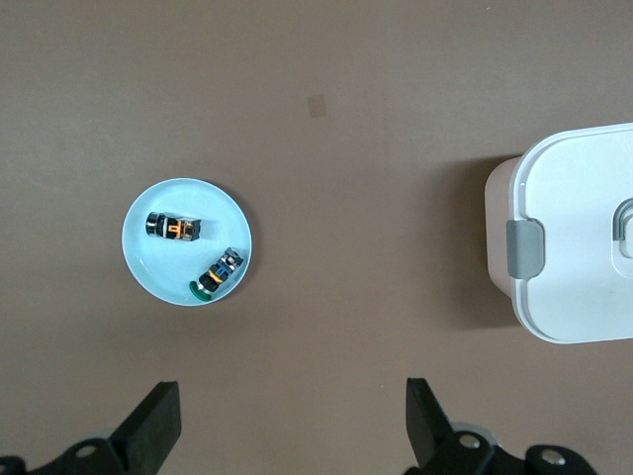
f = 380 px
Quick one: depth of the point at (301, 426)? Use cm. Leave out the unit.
61.1
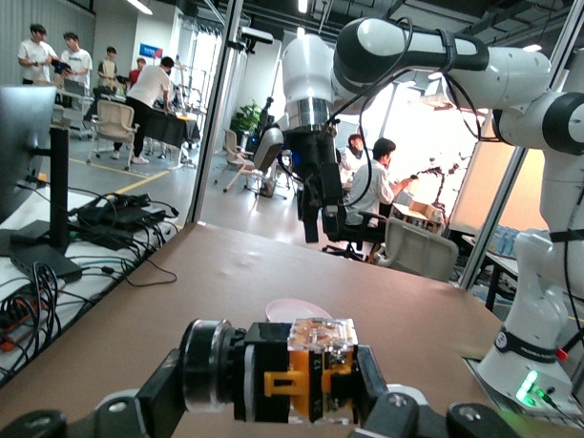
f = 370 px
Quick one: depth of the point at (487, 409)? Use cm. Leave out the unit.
10.2
